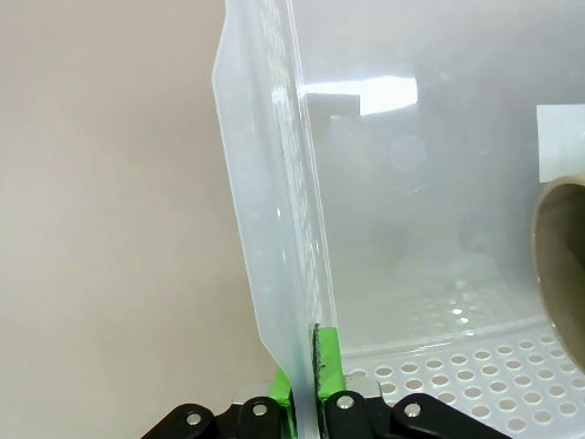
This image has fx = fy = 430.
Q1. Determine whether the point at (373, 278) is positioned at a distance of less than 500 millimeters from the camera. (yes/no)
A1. Yes

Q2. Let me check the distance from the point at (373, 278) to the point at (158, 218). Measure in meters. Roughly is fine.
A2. 0.12 meters

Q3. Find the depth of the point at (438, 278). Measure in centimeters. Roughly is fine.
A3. 20 centimeters

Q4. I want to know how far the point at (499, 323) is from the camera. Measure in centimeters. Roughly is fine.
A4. 20 centimeters

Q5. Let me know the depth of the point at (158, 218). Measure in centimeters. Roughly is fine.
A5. 23 centimeters

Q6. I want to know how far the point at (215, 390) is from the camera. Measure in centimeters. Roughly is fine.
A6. 25 centimeters

